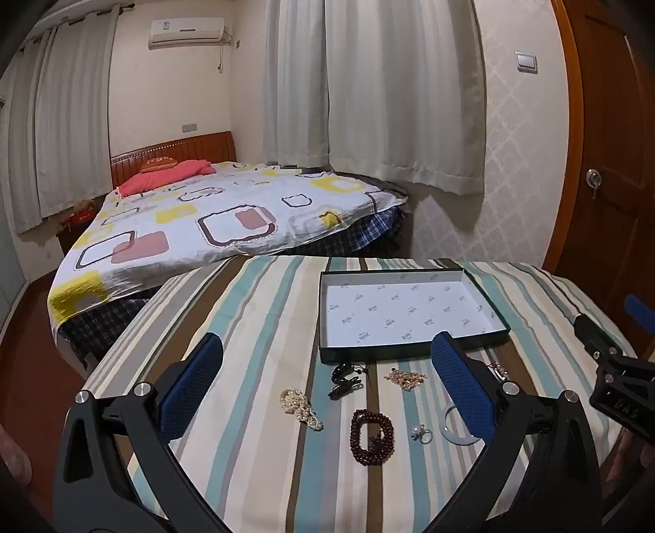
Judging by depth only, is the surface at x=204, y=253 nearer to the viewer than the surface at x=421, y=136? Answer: yes
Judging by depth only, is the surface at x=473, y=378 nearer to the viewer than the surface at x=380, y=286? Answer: yes
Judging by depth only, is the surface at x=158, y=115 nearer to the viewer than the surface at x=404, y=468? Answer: no
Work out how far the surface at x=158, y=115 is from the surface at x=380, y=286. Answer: 2709 mm
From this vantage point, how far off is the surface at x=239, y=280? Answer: 554 mm
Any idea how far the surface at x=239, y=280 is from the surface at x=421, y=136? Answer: 930 mm
